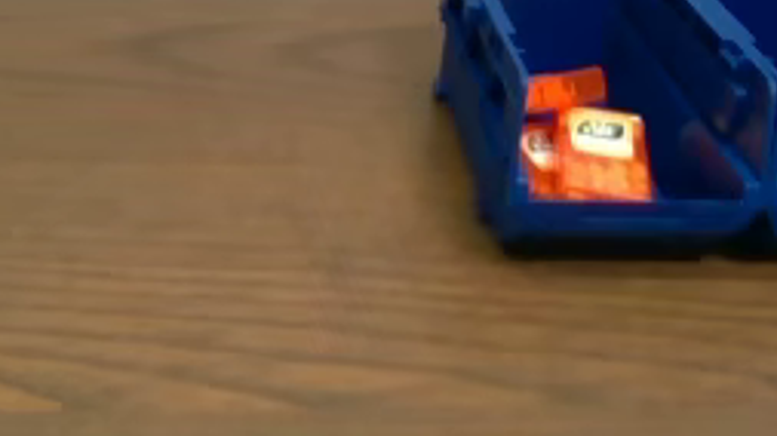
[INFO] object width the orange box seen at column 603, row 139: 3.5cm
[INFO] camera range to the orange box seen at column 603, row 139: 41.2cm
